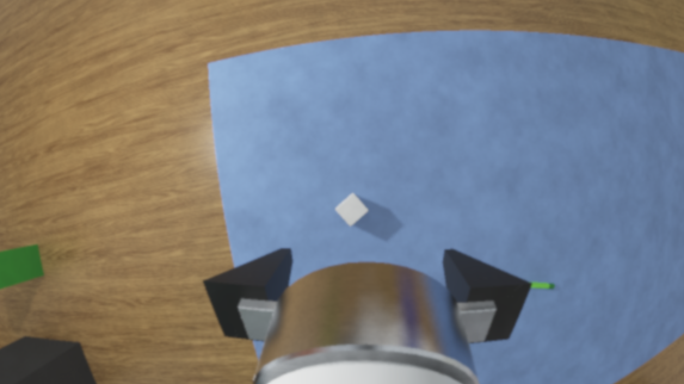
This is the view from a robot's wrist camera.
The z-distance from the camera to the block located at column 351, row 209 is 43 cm.
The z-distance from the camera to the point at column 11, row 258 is 88 cm.
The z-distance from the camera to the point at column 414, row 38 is 46 cm.
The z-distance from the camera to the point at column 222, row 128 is 46 cm.
